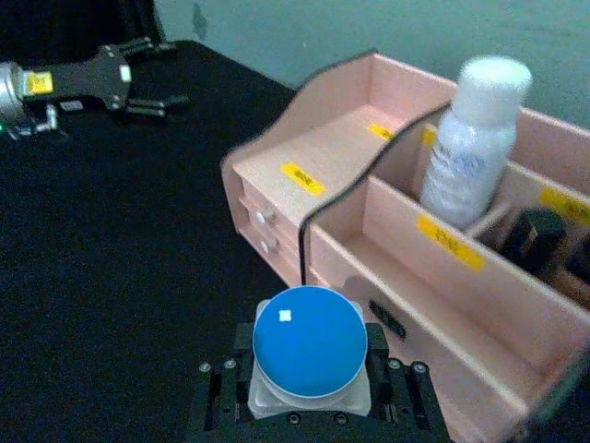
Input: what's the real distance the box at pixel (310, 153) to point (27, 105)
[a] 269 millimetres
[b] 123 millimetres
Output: [a] 269 millimetres
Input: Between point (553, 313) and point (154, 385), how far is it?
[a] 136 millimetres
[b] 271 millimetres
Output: [b] 271 millimetres
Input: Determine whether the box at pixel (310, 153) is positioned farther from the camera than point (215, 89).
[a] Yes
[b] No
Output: [b] No
